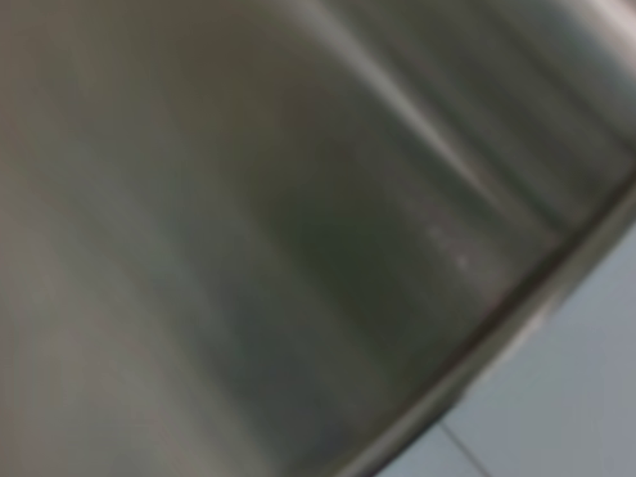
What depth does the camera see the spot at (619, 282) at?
About 59.0 centimetres.
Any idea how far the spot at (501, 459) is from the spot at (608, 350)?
About 11.5 centimetres.
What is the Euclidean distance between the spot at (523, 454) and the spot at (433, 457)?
About 6.9 centimetres.
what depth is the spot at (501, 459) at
About 59.6 centimetres.
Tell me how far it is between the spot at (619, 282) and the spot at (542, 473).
About 15.5 centimetres.
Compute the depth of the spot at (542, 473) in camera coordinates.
About 58.8 centimetres.
